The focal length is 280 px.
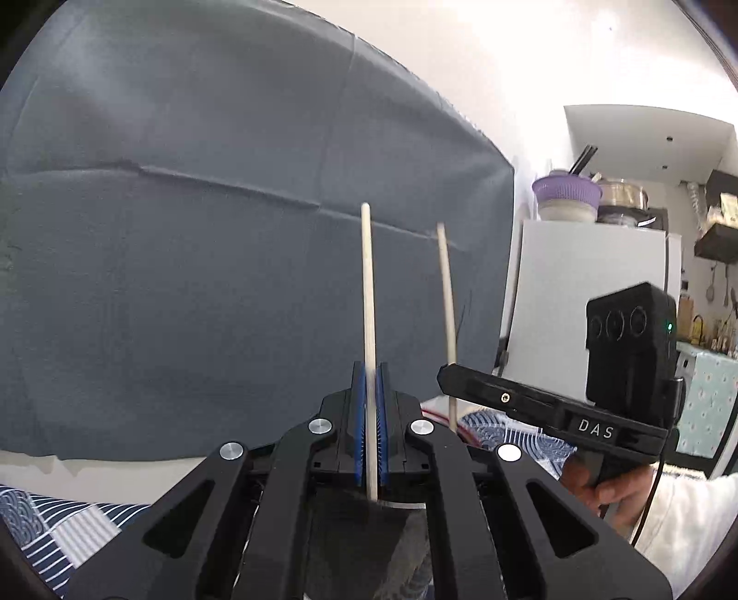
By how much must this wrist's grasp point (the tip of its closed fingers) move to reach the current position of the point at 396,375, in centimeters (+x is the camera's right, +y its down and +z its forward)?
(4.7, 9.1, 33.3)

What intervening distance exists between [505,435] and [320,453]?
1.441 ft

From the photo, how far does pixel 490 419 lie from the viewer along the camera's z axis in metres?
0.43

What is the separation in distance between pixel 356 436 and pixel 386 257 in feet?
1.12

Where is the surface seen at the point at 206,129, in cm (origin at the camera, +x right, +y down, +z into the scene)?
(-16.3, -17.2, 21.4)

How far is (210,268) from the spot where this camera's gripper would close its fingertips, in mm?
207

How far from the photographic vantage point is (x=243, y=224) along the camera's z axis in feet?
0.87

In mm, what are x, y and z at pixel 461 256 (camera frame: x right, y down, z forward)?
(185, -87, 537)

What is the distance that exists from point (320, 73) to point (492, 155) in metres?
0.49

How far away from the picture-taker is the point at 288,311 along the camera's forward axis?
0.32m

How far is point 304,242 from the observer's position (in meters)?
0.32

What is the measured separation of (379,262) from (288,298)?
0.14m

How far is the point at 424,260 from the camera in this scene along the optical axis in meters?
0.46

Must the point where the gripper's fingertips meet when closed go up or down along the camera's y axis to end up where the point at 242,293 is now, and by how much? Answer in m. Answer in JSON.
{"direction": "up", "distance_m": 0.042}

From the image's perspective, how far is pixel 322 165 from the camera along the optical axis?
311 millimetres

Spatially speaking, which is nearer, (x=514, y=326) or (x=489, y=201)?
(x=489, y=201)

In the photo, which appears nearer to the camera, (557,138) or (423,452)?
(423,452)

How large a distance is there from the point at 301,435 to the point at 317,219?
0.28 m

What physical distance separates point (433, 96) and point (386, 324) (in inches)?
16.73

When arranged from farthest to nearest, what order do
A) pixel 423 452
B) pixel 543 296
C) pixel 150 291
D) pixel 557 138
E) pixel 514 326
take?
pixel 557 138 > pixel 514 326 > pixel 543 296 > pixel 150 291 > pixel 423 452

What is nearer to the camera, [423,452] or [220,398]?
[423,452]

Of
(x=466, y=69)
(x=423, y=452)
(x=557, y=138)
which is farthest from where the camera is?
(x=557, y=138)

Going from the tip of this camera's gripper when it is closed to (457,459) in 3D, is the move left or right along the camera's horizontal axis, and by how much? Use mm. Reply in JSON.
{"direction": "right", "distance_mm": 23}

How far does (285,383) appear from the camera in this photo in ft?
1.08

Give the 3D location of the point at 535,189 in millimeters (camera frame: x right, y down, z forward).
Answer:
(514, -340, 718)

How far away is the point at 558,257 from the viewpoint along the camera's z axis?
668 millimetres

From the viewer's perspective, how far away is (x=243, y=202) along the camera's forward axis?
10.22 inches
